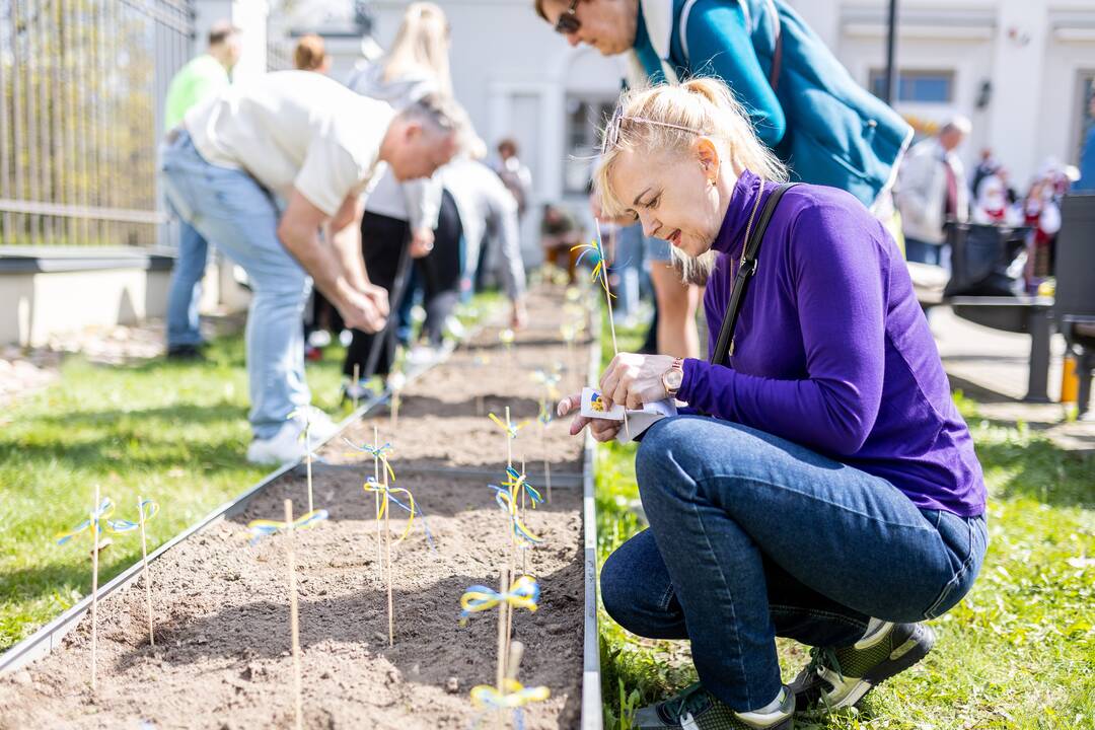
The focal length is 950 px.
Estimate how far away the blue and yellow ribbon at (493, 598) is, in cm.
155.5
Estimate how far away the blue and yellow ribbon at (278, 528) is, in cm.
176.2
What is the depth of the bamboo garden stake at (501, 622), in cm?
146.6
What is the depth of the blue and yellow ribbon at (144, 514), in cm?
198.2
